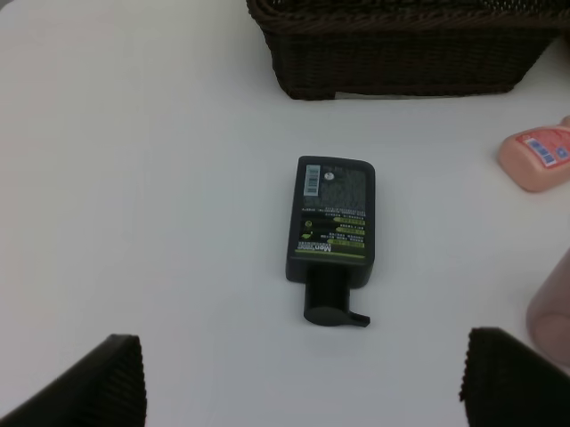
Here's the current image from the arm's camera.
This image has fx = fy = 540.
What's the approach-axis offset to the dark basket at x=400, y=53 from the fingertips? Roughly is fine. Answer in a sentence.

Measured along the approach axis, the fingertips are short of the dark basket at x=400, y=53 by 388 millimetres.

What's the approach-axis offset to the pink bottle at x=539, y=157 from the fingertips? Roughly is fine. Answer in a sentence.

Measured along the approach axis, the fingertips are short of the pink bottle at x=539, y=157 by 325 millimetres.

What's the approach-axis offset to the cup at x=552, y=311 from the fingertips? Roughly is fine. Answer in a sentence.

Measured along the approach axis, the fingertips are short of the cup at x=552, y=311 by 203 millimetres.

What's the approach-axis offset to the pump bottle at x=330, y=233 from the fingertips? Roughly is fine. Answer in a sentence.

Measured along the approach axis, the fingertips are short of the pump bottle at x=330, y=233 by 259 millimetres.

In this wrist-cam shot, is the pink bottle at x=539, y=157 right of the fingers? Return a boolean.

true

